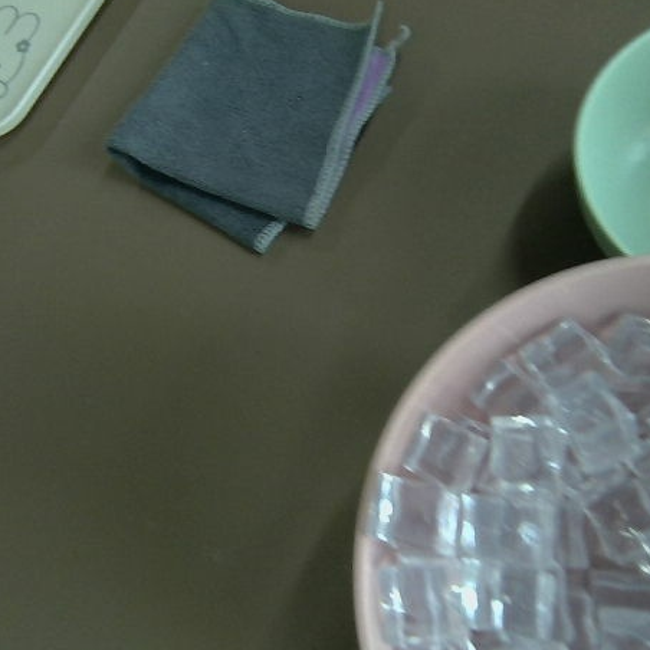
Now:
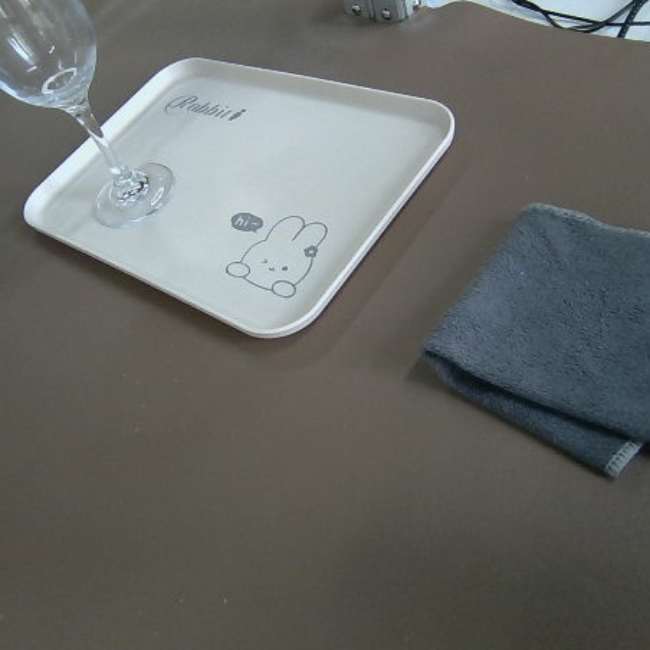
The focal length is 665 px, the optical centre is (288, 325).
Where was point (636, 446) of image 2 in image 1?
[280, 225]
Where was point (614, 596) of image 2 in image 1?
[246, 348]
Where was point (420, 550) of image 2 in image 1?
[103, 326]
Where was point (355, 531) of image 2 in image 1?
[52, 316]
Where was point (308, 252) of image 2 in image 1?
[20, 47]
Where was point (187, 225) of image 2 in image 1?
out of view
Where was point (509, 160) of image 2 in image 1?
out of view
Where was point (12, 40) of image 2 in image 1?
out of view
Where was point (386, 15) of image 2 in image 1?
out of view
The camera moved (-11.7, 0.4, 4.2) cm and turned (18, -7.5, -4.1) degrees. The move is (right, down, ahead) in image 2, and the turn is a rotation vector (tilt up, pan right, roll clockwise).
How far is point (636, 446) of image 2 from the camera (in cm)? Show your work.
In image 1: (280, 225)
Lens distortion: small
Corrected for the turn = (280, 225) rotated by (-18, 7.5, 4.1) degrees = (368, 439)
Parallax in x = 368 - 636 = -268 px
Pixels from centre = 368 - 288 = 80 px
Depth = (focal length * move right - pixels from centre * move ahead) / parallax = (665 * (-11.7) - 80 * 4.2) / (-268) = (-7780.5 - 336) / (-268) = -8116.5 / (-268) = 30.3 cm
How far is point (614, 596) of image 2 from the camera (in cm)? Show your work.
In image 1: (246, 348)
Lens distortion: small
Corrected for the turn = (246, 348) rotated by (-18, 7.5, 4.1) degrees = (324, 567)
Parallax in x = 324 - 614 = -290 px
Pixels from centre = 324 - 288 = 36 px
Depth = (focal length * move right - pixels from centre * move ahead) / parallax = (665 * (-11.7) - 36 * 4.2) / (-290) = (-7780.5 - 151.2) / (-290) = -7931.7 / (-290) = 27.4 cm
